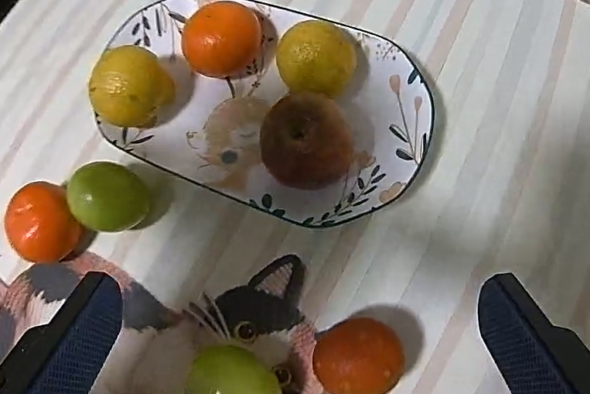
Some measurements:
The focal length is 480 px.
<question>To get the brown apple over to the oval patterned plate located at <405, 115>, would it have to go right or left in the image?</question>
<answer>right</answer>
<question>To bring the oval patterned plate located at <405, 115> to the green fruit located at <107, 197>, should the robot move it toward the left or the right side of the image?</question>
<answer>left</answer>
<question>Compared to the orange located at <42, 222>, does the brown apple lie to the left or the right in this wrist-camera image?</question>
<answer>right</answer>
<question>Assess: is the brown apple narrow enough for a finger spread of 10cm? Yes or no?</question>
<answer>yes</answer>
